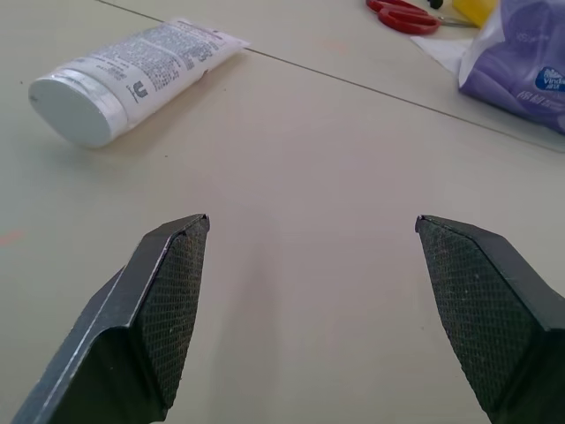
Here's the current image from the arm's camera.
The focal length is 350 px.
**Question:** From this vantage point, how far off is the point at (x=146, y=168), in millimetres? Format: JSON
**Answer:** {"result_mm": 171}

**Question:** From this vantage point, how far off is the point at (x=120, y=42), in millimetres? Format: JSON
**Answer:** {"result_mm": 191}

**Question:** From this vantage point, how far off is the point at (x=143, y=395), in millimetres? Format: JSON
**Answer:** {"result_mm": 62}

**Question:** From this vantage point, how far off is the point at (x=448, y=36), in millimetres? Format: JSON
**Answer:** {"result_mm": 419}

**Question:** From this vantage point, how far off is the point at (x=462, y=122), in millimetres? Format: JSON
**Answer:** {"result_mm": 285}

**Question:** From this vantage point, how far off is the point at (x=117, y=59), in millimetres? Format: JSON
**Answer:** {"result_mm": 170}

